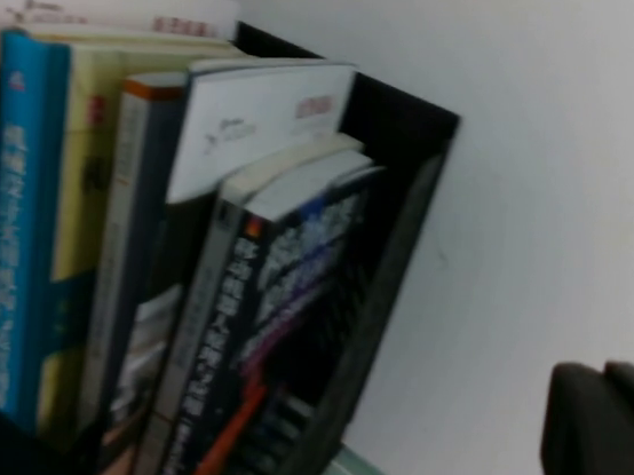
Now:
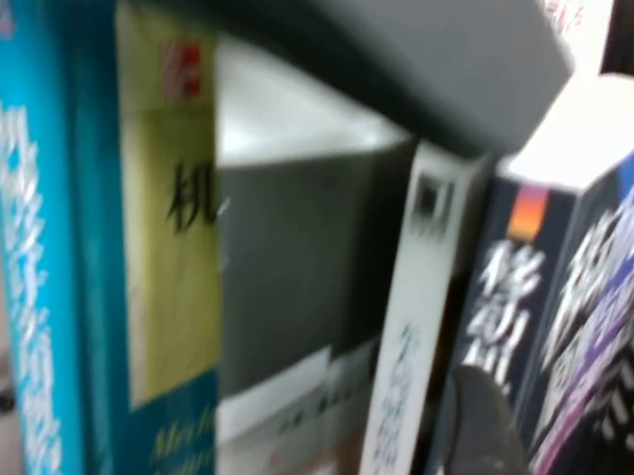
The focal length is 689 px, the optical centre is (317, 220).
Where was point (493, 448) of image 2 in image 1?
on the gripper
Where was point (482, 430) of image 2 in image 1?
on the gripper
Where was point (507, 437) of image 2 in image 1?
on the gripper
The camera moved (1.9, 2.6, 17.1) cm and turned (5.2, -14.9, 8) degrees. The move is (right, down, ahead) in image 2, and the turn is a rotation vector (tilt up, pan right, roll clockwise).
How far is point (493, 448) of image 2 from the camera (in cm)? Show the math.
In image 1: it moves with the camera, so can't triangulate
Estimated depth ≈ 8.5 cm
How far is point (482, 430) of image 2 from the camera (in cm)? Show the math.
In image 1: it moves with the camera, so can't triangulate
Estimated depth ≈ 8.9 cm
